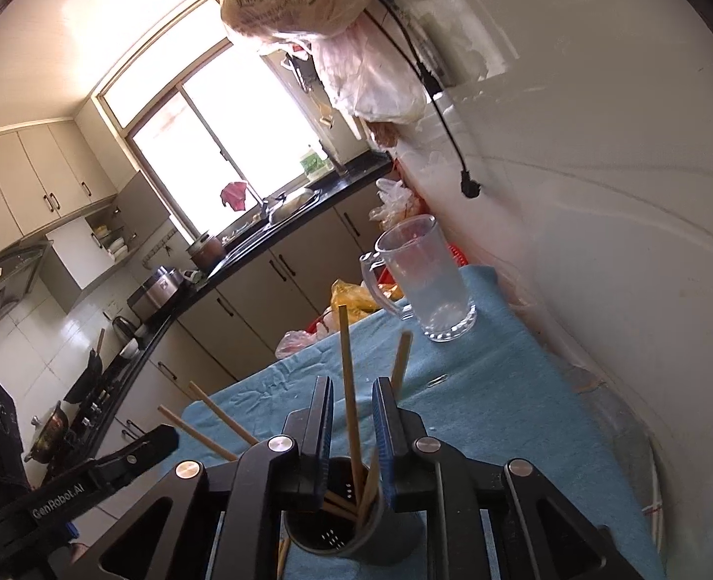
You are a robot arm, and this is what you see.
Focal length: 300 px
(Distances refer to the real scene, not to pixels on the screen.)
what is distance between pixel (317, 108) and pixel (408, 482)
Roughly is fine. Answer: 184 centimeters
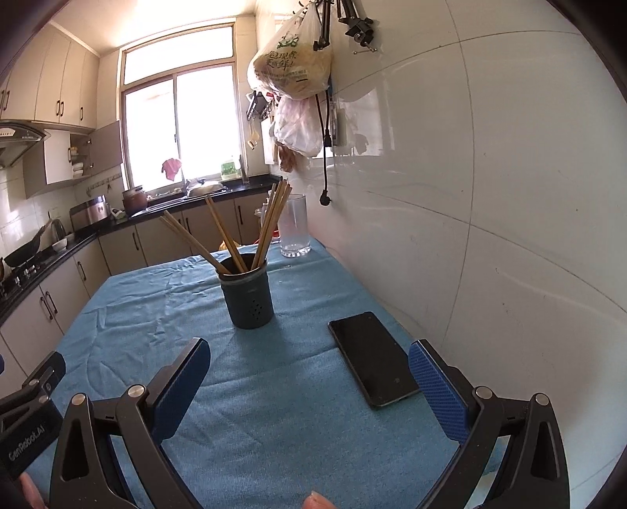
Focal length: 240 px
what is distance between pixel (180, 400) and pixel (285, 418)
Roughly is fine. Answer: 19 centimeters
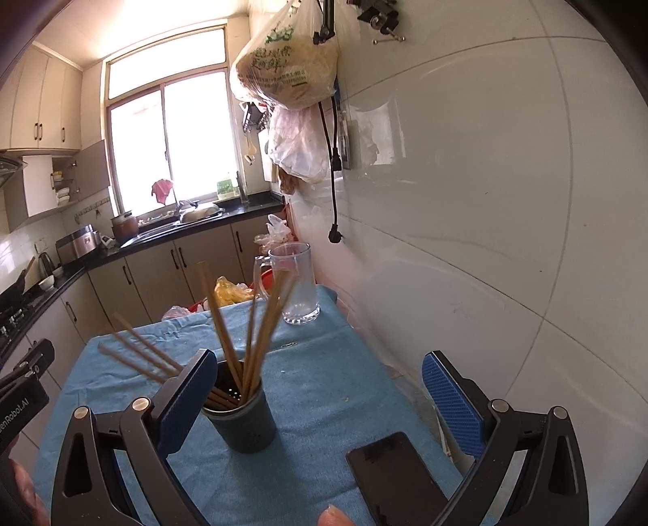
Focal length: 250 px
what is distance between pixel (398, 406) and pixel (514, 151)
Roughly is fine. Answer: 35 centimeters
